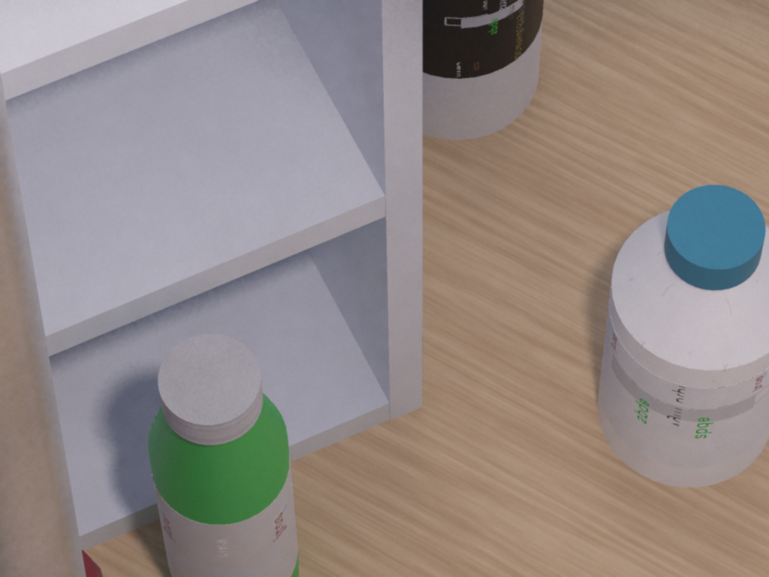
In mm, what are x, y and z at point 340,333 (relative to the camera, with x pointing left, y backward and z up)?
(15, -1015, -15)

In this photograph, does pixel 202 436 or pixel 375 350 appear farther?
pixel 375 350

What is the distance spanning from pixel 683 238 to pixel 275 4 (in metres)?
0.144

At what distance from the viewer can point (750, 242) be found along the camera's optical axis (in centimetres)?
90.5

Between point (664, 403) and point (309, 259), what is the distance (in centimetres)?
14.7

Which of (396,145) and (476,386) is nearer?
(396,145)

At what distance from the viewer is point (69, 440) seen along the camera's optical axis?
99.7 centimetres

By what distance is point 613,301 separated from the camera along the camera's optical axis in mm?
939

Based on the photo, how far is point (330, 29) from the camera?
0.866 m

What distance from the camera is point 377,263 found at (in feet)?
3.058

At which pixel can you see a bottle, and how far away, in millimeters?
[689, 342], 922 millimeters

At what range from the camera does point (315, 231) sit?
88.3cm

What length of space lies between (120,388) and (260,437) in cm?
13.3

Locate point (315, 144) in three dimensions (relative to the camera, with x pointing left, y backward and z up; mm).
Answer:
(21, -894, 43)

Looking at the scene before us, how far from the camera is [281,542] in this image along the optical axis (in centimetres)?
93.8

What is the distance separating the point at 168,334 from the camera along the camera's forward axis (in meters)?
1.016

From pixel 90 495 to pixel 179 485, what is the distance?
0.102 meters

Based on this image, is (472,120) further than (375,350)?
Yes
